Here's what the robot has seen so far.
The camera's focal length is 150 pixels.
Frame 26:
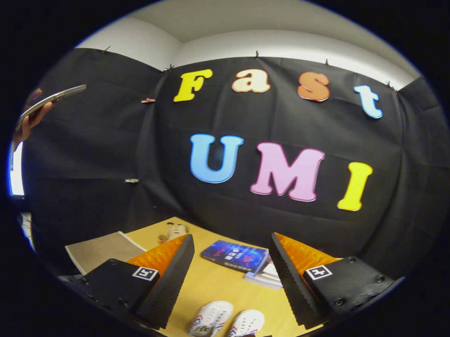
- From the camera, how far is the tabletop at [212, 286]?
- 0.396 metres.
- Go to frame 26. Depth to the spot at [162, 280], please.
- 0.061 metres.
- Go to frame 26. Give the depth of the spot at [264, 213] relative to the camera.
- 0.787 metres.
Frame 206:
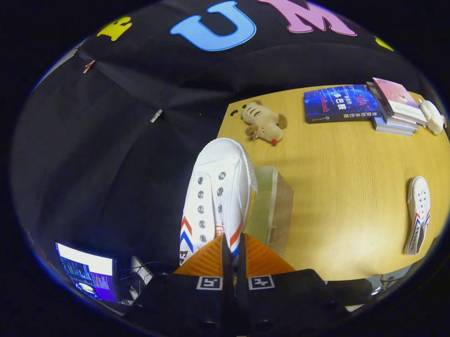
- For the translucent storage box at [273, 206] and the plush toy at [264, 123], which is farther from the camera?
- The plush toy.
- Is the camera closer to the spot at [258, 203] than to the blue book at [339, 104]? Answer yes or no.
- Yes.
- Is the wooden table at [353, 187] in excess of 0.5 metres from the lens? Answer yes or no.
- No.
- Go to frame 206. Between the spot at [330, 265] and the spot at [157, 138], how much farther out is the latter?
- 0.663 metres.
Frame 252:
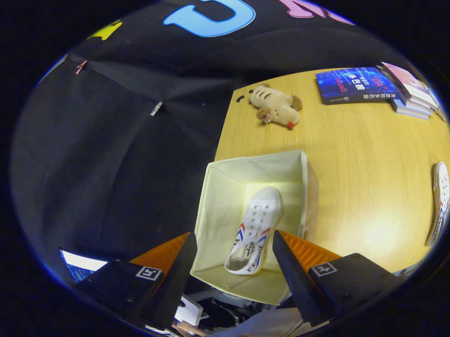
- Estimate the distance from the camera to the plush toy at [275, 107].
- 0.415 metres.
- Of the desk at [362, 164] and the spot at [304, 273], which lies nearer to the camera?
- The spot at [304, 273].
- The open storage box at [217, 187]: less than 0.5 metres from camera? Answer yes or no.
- Yes.
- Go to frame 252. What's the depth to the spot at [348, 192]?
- 0.256 metres.
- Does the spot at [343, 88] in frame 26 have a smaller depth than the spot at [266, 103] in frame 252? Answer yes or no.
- No.
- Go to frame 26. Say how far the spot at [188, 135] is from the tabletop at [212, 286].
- 0.977 metres.
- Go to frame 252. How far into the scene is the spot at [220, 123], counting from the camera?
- 1.056 metres.
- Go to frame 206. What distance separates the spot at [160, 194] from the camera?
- 0.852 metres.
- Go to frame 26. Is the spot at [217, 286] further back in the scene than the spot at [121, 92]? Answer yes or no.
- No.
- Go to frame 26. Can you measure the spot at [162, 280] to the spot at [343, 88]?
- 1.102 metres.
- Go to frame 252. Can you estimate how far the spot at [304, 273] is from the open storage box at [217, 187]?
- 0.284 metres.
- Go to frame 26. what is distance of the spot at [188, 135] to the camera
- 1.004 metres.
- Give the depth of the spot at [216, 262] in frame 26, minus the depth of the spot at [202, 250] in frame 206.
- 0.432 metres.
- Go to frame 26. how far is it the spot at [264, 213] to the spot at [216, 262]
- 0.401 metres.
